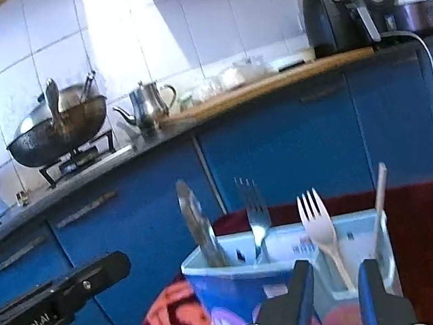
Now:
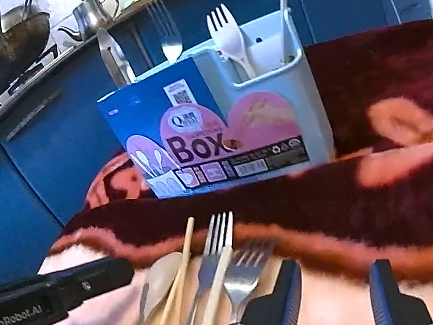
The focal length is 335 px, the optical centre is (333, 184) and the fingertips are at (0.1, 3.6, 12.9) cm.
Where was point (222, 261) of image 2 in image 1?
out of view
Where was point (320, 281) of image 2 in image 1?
out of view
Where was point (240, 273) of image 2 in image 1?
out of view
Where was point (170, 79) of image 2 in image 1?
[269, 283]
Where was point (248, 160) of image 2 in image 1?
out of view
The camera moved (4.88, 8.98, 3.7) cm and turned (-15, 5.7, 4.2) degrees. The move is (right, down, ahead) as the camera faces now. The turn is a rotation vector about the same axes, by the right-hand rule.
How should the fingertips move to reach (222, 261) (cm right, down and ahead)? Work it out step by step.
In image 1: out of view, so can't triangulate
Depth by eye ~ 20.4 cm
Right of the camera ~ -7.2 cm
Down from the camera ~ 5.0 cm
Offset = (right, down, depth) - fingertips = (-7.2, 5.0, 20.4) - (0.1, 3.6, 12.9) = (-7.3, 1.4, 7.5) cm
Between the fingers? no
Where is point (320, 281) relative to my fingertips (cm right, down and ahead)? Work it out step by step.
In image 1: out of view, so can't triangulate
Depth by eye ~ 17.7 cm
Right of the camera ~ -0.7 cm
Down from the camera ~ 5.3 cm
Offset = (right, down, depth) - fingertips = (-0.7, 5.3, 17.7) - (0.1, 3.6, 12.9) = (-0.8, 1.7, 4.8) cm
Between the fingers? no
